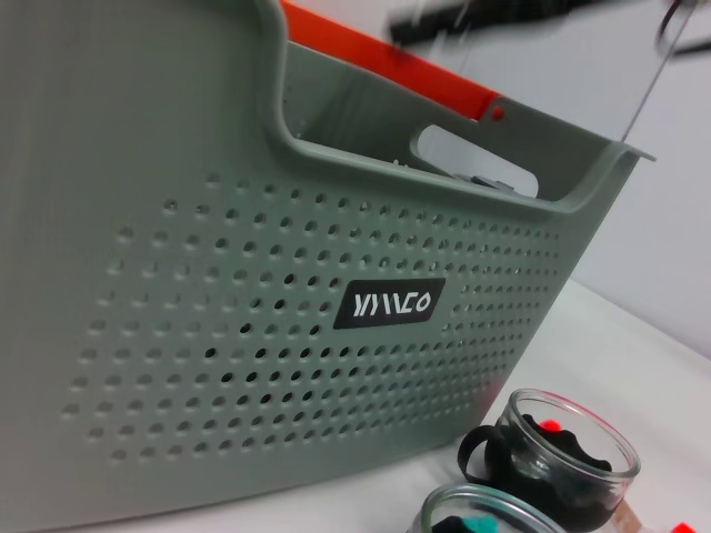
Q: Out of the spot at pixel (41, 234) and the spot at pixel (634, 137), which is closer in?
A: spot at pixel (41, 234)
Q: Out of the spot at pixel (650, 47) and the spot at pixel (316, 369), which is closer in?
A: spot at pixel (316, 369)
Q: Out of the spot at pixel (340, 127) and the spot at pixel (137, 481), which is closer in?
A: spot at pixel (137, 481)
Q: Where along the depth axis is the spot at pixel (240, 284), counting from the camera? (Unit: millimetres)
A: 222
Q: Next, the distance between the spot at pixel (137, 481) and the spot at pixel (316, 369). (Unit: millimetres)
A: 75
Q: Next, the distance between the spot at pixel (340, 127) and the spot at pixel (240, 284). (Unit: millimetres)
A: 322
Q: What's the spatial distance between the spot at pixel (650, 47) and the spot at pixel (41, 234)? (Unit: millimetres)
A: 834
